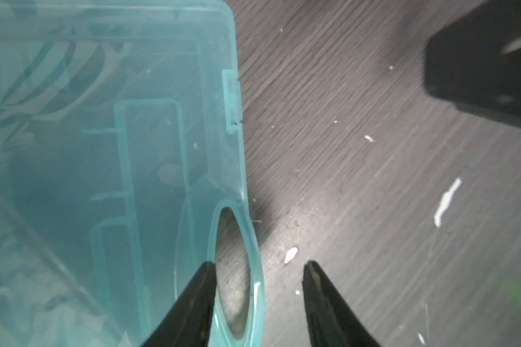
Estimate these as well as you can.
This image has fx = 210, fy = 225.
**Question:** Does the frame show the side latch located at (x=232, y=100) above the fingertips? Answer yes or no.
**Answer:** yes

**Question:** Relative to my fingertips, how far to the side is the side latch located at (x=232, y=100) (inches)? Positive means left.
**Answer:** 0.5

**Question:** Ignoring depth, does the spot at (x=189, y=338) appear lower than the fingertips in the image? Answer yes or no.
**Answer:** yes

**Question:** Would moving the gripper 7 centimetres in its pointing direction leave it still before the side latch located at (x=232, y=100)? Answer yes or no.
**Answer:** no

